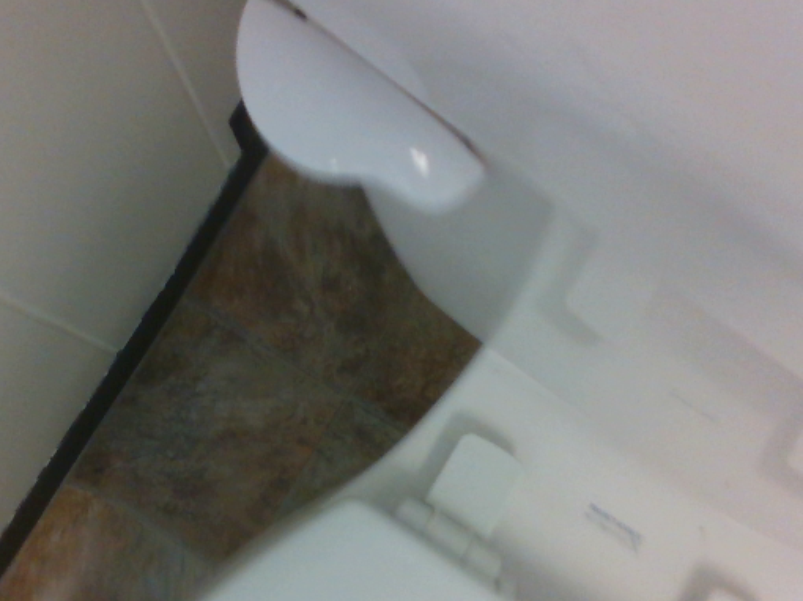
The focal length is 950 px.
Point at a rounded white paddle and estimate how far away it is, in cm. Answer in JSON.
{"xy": [348, 120], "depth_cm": 24.5}
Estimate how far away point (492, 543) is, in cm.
48.4
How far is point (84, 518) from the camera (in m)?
0.819
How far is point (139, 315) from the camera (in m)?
0.756
